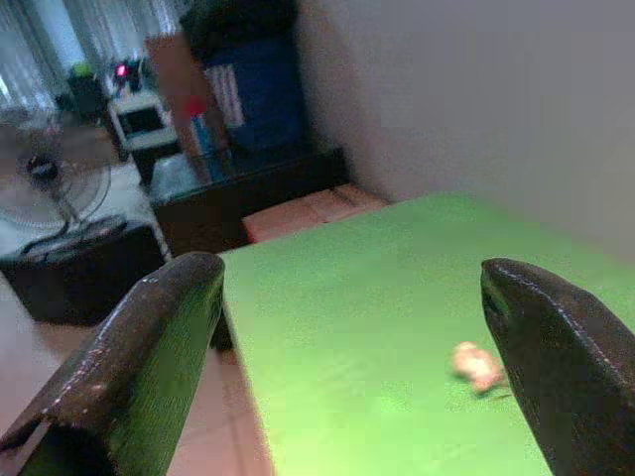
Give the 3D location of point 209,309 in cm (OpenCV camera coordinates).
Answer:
(-2.5, 1.6, 9.1)

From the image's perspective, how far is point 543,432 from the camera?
7.6cm

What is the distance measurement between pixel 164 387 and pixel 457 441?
297 millimetres

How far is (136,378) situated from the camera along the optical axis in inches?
2.39

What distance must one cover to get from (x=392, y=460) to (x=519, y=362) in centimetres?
25.8

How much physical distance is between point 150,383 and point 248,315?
43.0cm

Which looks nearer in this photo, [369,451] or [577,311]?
[577,311]

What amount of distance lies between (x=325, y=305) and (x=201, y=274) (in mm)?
401

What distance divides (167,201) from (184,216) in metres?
0.051

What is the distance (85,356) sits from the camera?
2.40 inches

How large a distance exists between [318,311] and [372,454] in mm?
187

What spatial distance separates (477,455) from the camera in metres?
0.291

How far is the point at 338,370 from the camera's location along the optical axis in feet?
1.280

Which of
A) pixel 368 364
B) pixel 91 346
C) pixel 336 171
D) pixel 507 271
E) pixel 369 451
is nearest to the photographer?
pixel 91 346

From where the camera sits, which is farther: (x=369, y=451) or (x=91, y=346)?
(x=369, y=451)

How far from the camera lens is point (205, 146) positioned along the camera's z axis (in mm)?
1158

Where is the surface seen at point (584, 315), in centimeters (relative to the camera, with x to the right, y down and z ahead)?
(4.6, 1.3, 6.9)

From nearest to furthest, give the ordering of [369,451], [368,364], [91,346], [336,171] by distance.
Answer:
[91,346], [369,451], [368,364], [336,171]

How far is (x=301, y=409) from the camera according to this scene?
35.8cm

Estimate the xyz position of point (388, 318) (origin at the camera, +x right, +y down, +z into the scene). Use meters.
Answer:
(0.075, 0.086, 0.441)

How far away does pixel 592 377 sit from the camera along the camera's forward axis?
0.208 feet

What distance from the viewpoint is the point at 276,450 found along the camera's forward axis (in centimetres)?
32.5

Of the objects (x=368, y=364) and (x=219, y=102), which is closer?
(x=368, y=364)
